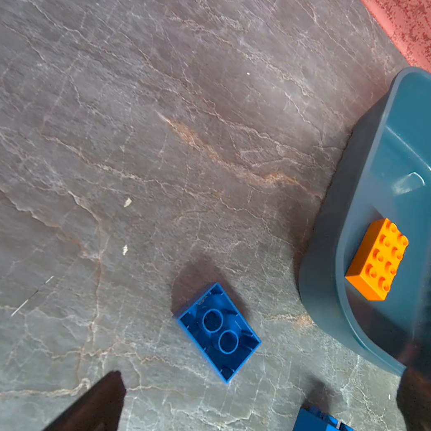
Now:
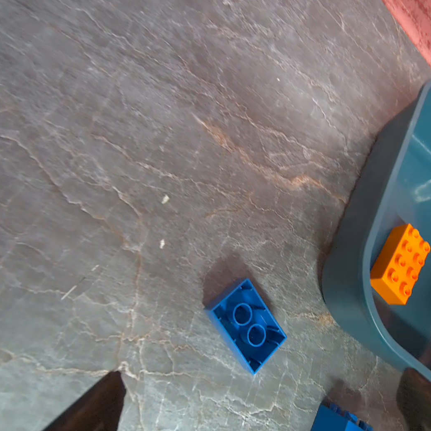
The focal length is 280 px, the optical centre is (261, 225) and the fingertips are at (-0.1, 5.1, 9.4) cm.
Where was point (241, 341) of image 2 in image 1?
[213, 348]
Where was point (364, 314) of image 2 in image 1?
[339, 314]
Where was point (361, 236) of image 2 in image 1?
[335, 232]
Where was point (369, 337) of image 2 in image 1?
[347, 336]
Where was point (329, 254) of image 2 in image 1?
[306, 253]
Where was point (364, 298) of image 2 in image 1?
[338, 297]
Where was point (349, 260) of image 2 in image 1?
[324, 258]
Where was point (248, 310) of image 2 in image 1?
[219, 316]
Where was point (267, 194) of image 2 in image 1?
[239, 193]
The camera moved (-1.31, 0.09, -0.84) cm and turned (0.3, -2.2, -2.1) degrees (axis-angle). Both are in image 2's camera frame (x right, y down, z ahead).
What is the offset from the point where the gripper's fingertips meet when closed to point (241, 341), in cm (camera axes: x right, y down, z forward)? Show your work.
Match in image 1: (213, 348)
Lens distortion: small
With the camera's turn undone = (213, 348) rotated by (-0.3, 2.2, 2.1) degrees = (219, 347)
Shift in x = 219 − 241 = -22 px
Pixels from centre = 219 − 261 = -42 px
Depth = (focal length × move right − pixels from centre × move ahead) ÷ shift = (280 × (-1.31) − (-42) × (-0.84)) ÷ (-22) = (-366.8 − 35.28) ÷ (-22) = -402.08 ÷ (-22) = 18.3 cm
Right of the camera ≈ -1.3 cm
Down from the camera ≈ 7.1 cm
From the fingertips = (right, down, depth) − fingertips = (-1.3, 7.1, 18.3) − (-0.1, 5.1, 9.4) = (-1.2, 2.0, 8.9) cm
Between the fingers? no
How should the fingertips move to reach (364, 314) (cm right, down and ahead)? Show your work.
Match in image 1: (339, 314)
Lens distortion: small
With the camera's turn undone = (339, 314) rotated by (-0.3, 2.2, 2.1) degrees = (347, 320)
Shift in x = 347 − 364 = -17 px
Pixels from centre = 347 − 261 = 86 px
Depth = (focal length × move right − pixels from centre × move ahead) ÷ shift = (280 × (-1.31) − 86 × (-0.84)) ÷ (-17) = (-366.8 − (-72.24)) ÷ (-17) = -294.56 ÷ (-17) = 17.3 cm
Right of the camera ≈ 6.4 cm
Down from the camera ≈ 5.2 cm
From the fingertips = (right, down, depth) − fingertips = (6.4, 5.2, 17.3) − (-0.1, 5.1, 9.4) = (6.5, 0.1, 7.9) cm
Between the fingers? no
